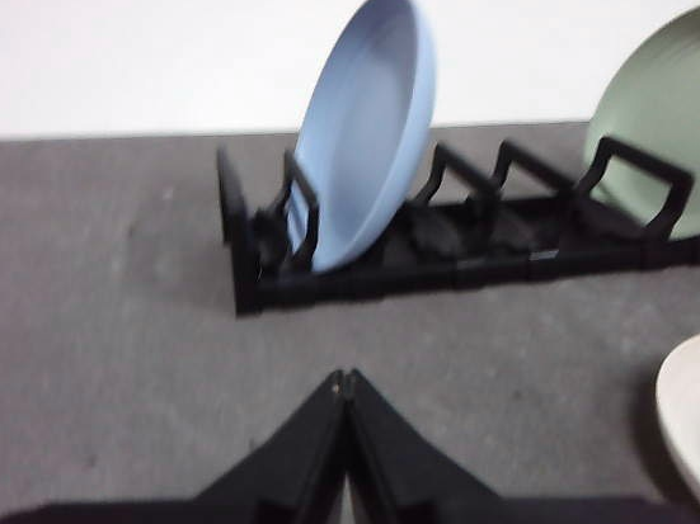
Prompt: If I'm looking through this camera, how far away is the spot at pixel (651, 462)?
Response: about 286 millimeters

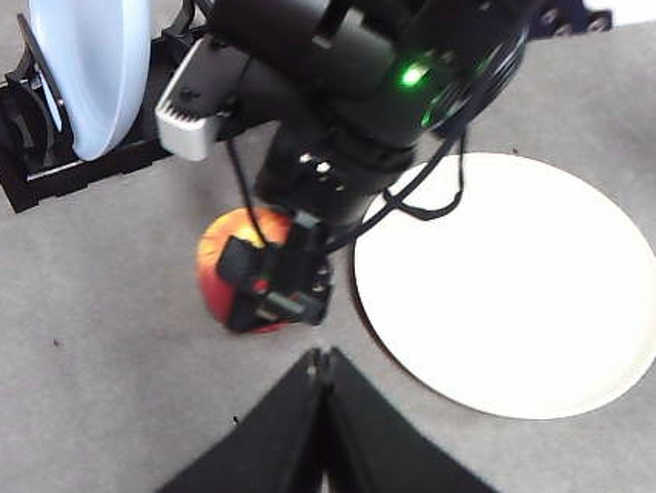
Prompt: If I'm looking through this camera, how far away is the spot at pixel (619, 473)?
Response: about 412 millimeters

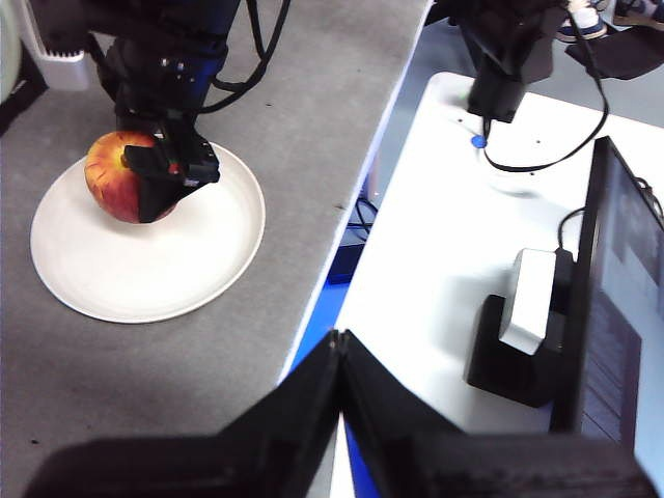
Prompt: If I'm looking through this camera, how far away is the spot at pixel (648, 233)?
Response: about 396 millimeters

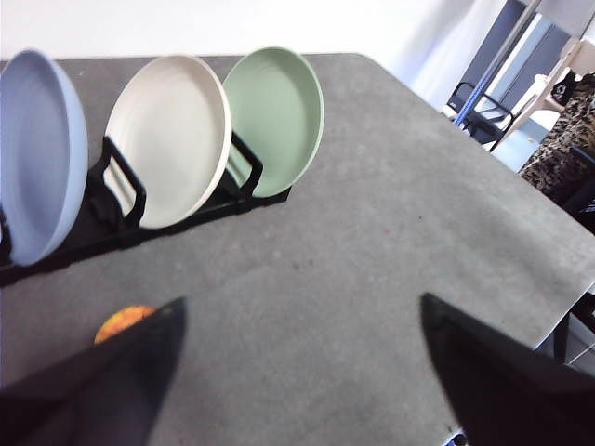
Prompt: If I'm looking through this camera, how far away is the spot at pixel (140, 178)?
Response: about 518 millimeters

